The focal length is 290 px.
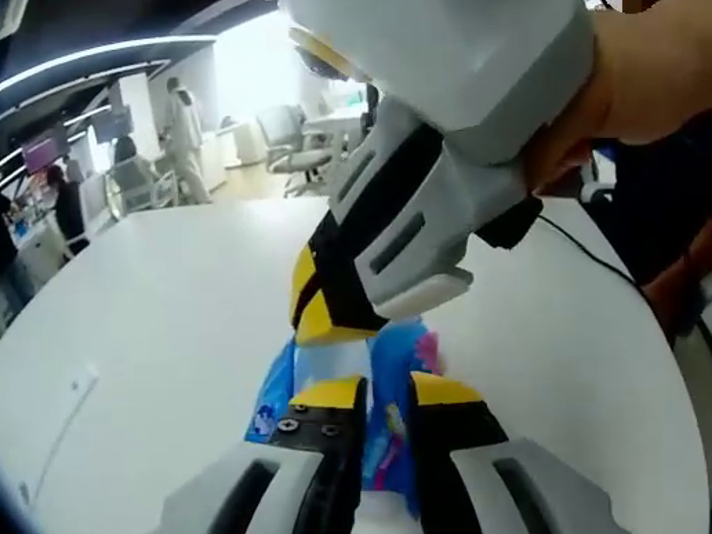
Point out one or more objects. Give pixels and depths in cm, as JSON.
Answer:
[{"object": "blue soft packet", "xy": [398, 373], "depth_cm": 14.2}, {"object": "white table", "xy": [156, 331], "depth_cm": 27.3}]

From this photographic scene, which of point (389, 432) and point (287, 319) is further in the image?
point (287, 319)

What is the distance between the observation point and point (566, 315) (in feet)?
0.67

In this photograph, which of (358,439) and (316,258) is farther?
(316,258)

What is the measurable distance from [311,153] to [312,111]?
1165mm

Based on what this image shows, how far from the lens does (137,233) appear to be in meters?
0.55

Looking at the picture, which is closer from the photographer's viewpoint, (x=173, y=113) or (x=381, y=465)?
(x=381, y=465)

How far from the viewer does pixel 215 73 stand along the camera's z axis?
369.7 cm

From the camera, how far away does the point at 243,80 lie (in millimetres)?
3733

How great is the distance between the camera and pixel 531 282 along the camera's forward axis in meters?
0.25

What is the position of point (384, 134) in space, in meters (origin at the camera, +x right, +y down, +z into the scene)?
(0.011, -0.055, 0.113)

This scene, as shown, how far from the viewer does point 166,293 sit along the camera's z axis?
1.093 ft

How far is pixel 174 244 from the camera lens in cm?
45.6

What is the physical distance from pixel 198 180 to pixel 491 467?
3.50 m

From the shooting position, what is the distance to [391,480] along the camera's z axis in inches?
4.34

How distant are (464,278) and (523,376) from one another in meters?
0.14

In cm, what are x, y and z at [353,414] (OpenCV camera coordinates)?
(-0.2, 4.5, 8.1)

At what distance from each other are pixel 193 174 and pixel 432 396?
345.5 centimetres
